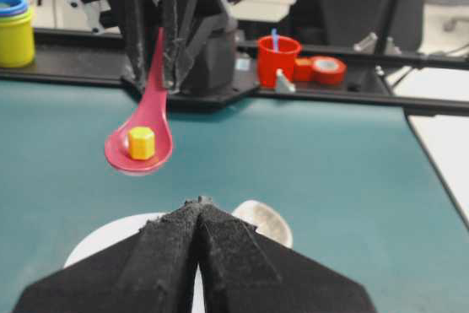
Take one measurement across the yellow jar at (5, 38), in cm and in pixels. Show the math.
Actual size ~ 6.8 cm
Edges: (4, 17), (8, 67)
Apparent size = sqrt((8 - 4)**2 + (67 - 17)**2) = 50 px
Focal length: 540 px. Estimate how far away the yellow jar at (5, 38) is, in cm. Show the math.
Depth = focal length * actual size / apparent size = 540 * 6.8 / 50 = 73.4 cm
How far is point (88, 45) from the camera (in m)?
0.854
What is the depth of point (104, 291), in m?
0.064
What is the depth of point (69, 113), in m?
0.685
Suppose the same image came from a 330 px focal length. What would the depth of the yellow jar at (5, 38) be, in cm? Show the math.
Depth = focal length * actual size / apparent size = 330 * 6.8 / 50 = 44.9 cm
